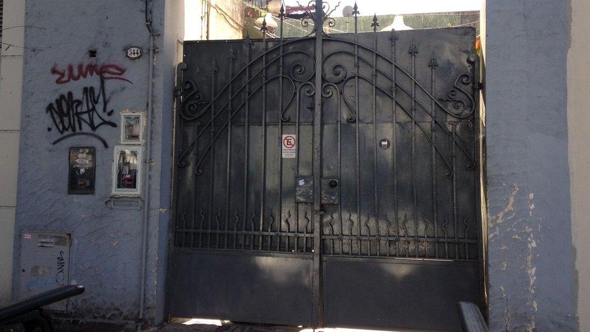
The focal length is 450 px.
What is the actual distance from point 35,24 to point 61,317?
10.3 feet

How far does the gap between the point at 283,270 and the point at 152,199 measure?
1.53 m

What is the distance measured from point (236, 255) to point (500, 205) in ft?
8.45

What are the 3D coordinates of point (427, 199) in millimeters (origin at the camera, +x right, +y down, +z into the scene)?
(1294, 326, 4391)

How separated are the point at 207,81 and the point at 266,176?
4.04ft

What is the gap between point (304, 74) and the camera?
15.5 ft

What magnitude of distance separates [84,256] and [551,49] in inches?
194

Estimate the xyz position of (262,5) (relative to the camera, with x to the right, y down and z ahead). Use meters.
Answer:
(-0.80, -3.87, 10.84)

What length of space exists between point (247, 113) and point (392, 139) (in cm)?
152

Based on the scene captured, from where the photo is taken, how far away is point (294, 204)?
4617 millimetres

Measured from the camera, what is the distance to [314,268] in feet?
14.7

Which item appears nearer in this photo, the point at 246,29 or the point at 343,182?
the point at 343,182

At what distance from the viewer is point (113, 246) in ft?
15.2

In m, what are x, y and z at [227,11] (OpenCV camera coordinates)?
(-0.99, -2.26, 6.58)

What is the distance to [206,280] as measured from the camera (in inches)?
184

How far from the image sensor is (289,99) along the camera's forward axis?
4.70 meters

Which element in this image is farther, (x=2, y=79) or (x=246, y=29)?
(x=246, y=29)

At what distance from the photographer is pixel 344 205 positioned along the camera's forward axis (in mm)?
4531

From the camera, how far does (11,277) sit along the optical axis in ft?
15.6

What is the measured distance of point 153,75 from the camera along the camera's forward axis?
4.68 metres
